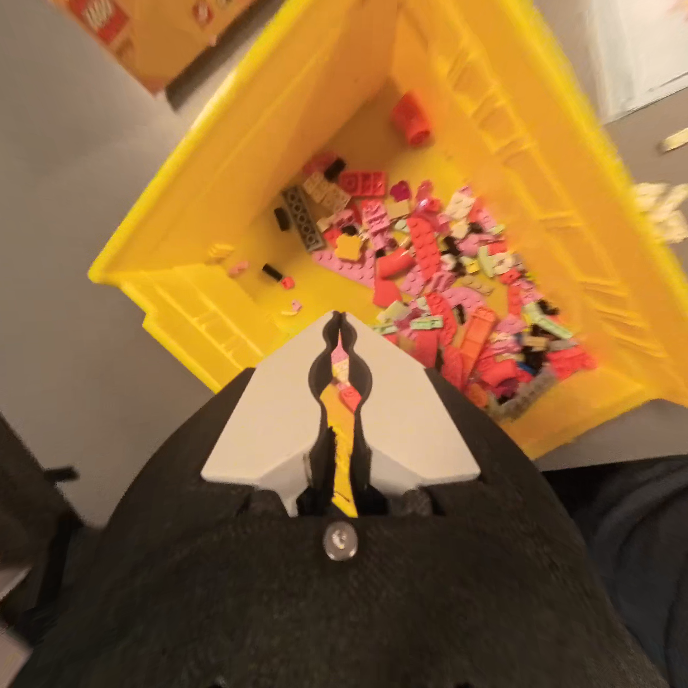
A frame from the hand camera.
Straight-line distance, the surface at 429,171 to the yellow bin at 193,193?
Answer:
The distance separating the surface at 429,171 and the yellow bin at 193,193 is roughly 157 mm.
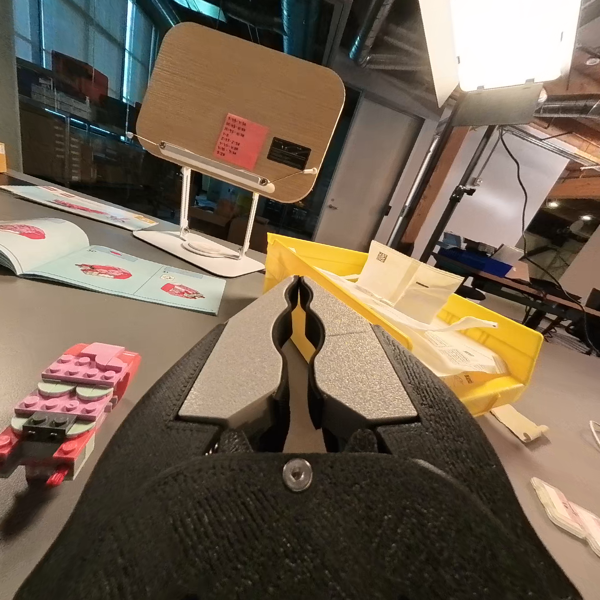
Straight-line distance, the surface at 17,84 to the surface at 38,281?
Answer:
The distance separating the surface at 17,84 and the surface at 38,281 is roughly 4012 mm.
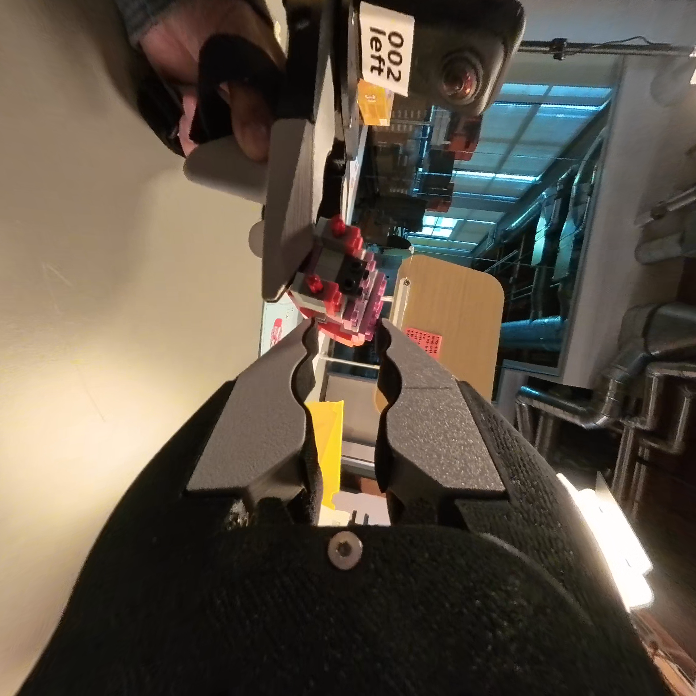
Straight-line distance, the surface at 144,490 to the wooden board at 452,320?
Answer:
The distance separating the surface at 144,490 and the wooden board at 452,320 is roughly 593 mm.
